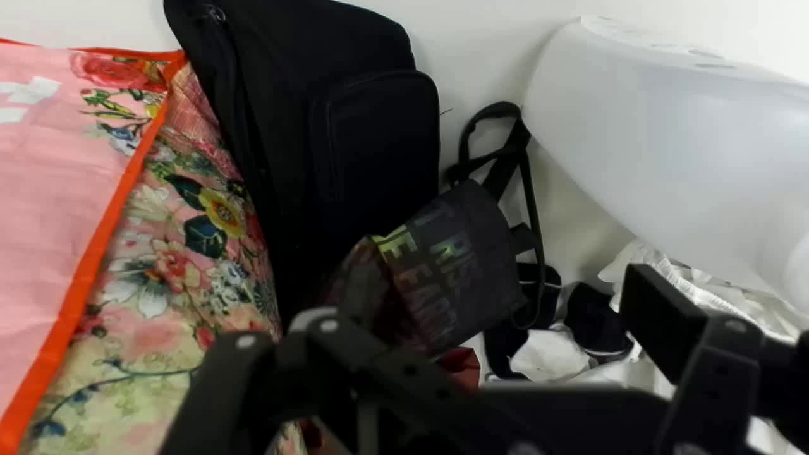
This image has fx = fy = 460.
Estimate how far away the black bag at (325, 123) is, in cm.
36.7
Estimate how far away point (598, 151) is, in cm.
26.0
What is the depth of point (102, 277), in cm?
24.0
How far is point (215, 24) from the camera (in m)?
0.35
